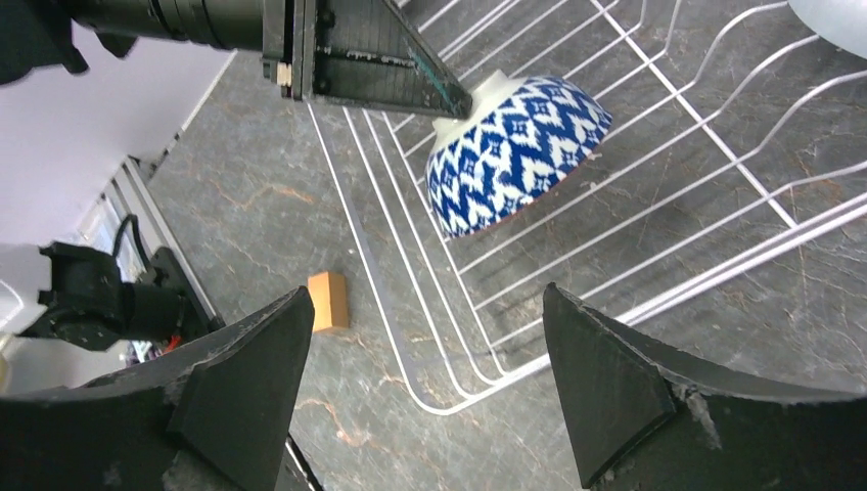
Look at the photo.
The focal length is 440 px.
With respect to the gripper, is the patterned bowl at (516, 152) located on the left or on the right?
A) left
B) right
B
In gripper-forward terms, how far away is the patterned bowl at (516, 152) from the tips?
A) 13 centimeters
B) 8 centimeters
B
